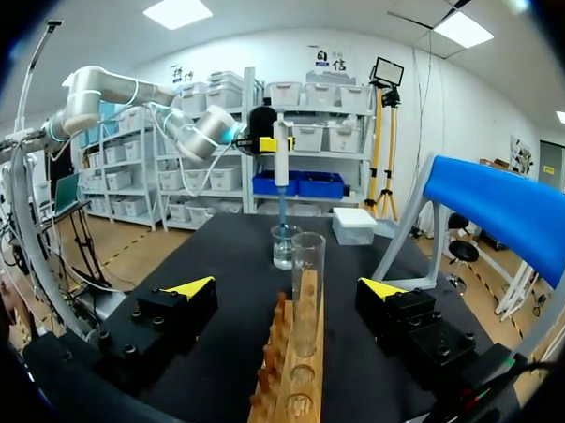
Along the camera's viewing axis, the spot at pixel column 255, row 280 is 0.38 meters out.
The spot at pixel column 435, row 284 is at a depth of 0.31 meters.
The spot at pixel column 374, row 101 lies at roughly 1.42 meters from the camera.
